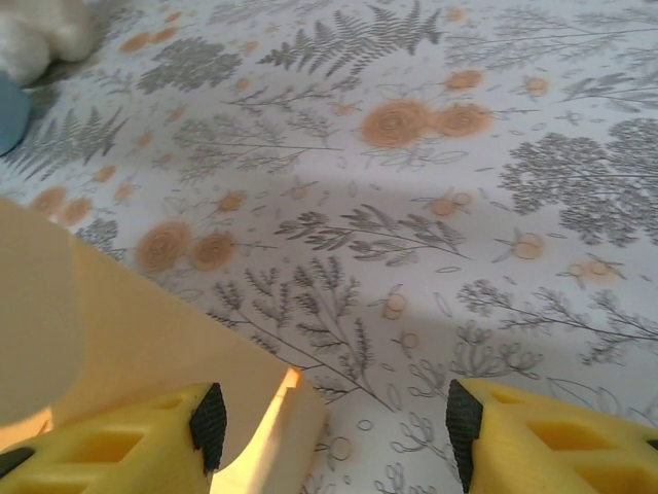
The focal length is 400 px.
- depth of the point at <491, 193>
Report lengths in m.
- 0.21 m
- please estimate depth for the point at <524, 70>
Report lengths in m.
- 0.26 m
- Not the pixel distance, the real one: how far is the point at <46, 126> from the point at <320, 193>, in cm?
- 34 cm
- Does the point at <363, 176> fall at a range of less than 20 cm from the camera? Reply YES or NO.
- NO
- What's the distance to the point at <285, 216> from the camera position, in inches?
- 10 in
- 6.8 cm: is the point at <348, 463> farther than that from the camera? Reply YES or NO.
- YES
